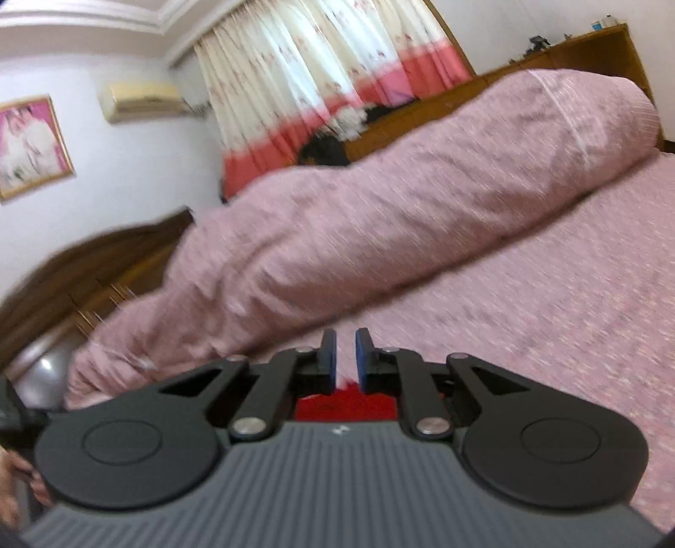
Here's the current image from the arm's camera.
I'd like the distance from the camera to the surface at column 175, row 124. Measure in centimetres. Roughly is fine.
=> 232 cm.
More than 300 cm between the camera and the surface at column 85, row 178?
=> no
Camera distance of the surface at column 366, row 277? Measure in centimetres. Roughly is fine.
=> That's 52 cm.
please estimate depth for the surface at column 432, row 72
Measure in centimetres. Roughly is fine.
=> It's 205 cm away.
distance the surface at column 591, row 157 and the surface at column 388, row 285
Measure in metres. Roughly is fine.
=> Roughly 0.44 m.
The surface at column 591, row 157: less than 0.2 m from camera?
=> no
